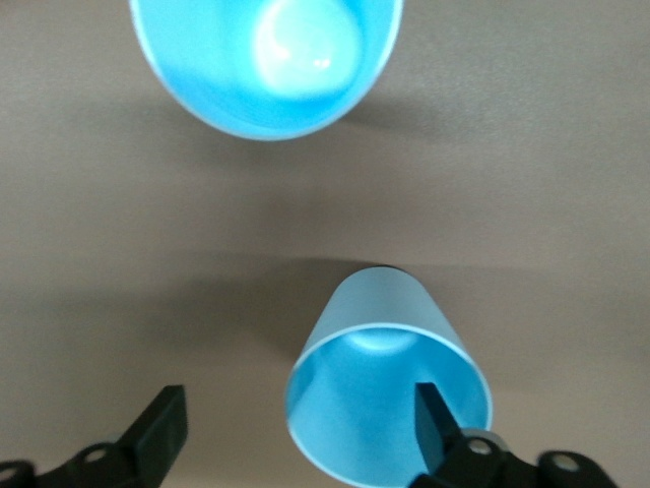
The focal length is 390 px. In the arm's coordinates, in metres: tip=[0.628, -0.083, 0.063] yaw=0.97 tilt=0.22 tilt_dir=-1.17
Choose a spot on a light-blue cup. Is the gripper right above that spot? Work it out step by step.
Light-blue cup: pixel (267, 70)
Where the gripper would land: (302, 385)
Error right in the picture ≈ -0.024 m
Error up in the picture ≈ 0.130 m
Picture right, in the arm's axes = (cos(yaw), sin(yaw)) = (cos(0.97), sin(0.97)) = (0.565, 0.825)
Picture up, in the arm's axes = (-sin(yaw), cos(yaw)) = (-0.825, 0.565)
Move = error right * picture right + error up * picture up = -0.024 * (0.565, 0.825) + 0.130 * (-0.825, 0.565) = (-0.121, 0.054) m
Target = tip + move = (0.628, -0.083) + (-0.121, 0.054) = (0.507, -0.029) m
Length of the move = sqrt((-0.121)^2 + 0.054^2) = 0.133 m
Lined up (within 0.02 m)? 0.133 >= 0.02, so no
